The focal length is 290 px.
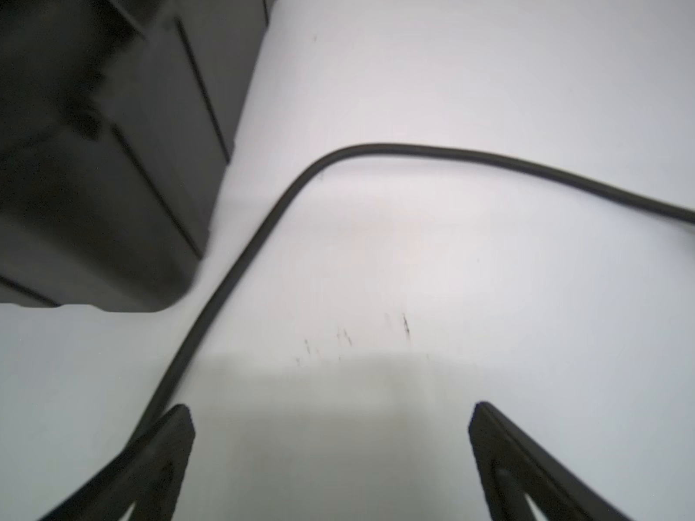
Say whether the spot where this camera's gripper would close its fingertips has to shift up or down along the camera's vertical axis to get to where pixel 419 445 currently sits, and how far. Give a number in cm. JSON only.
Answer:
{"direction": "down", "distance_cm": 1.9}

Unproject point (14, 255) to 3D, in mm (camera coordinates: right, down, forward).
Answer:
(-101, -2, 83)

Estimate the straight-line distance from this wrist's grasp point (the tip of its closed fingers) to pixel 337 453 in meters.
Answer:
0.029

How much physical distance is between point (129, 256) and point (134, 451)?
6.0 centimetres

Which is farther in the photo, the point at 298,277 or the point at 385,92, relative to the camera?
the point at 385,92

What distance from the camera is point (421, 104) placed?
227mm

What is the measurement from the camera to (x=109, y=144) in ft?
0.264

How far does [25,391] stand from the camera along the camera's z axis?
0.395 ft

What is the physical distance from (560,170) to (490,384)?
13.5 centimetres

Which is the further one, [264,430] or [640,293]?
[640,293]

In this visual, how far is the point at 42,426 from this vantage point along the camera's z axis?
0.115 metres

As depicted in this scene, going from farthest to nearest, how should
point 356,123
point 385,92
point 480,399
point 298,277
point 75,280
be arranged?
point 385,92 → point 356,123 → point 298,277 → point 480,399 → point 75,280

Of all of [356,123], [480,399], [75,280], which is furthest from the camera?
[356,123]

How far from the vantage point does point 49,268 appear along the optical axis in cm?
9.3

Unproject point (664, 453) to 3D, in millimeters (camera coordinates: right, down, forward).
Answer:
(118, 68, 118)

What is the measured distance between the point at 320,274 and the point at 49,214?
4.07 inches

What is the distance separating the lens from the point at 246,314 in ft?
0.457

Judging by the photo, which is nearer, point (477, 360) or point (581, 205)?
point (477, 360)

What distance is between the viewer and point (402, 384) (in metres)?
0.128

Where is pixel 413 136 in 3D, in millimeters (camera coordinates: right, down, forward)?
(46, -82, 207)

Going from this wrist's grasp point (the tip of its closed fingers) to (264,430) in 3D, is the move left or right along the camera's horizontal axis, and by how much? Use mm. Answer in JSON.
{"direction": "left", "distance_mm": 29}

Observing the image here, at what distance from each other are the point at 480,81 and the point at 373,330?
0.220m

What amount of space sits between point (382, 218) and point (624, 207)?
0.457ft

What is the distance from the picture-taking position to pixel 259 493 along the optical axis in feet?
0.358

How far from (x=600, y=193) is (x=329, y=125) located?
17.4cm

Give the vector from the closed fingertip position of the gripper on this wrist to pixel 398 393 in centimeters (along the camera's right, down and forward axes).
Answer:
(2.6, 0.4, 3.0)

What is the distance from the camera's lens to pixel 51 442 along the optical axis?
113 mm
